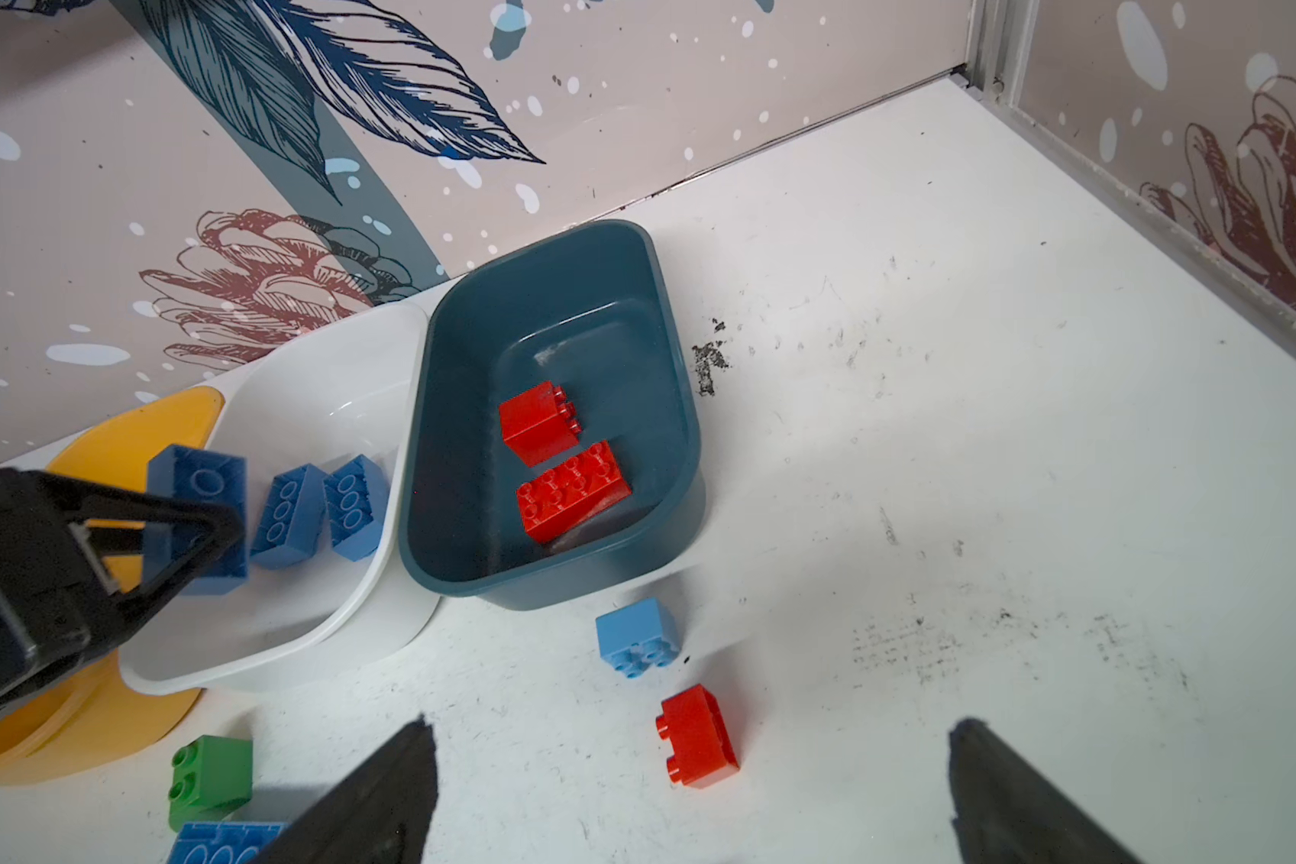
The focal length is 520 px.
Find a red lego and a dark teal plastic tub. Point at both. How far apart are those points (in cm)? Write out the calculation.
Red lego: at (703, 762), depth ≈ 20.7 cm
Dark teal plastic tub: at (560, 313), depth ≈ 40.7 cm
Difference across the image ≈ 24.4 cm
Depth difference = 40.7 − 20.7 = 20.0 cm
Distance = √(difference across the image² + depth difference²) = √(24.4² + 20.0²) = 31.5 cm
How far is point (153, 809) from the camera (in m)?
0.293
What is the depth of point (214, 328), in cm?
53.4
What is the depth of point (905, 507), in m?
0.272
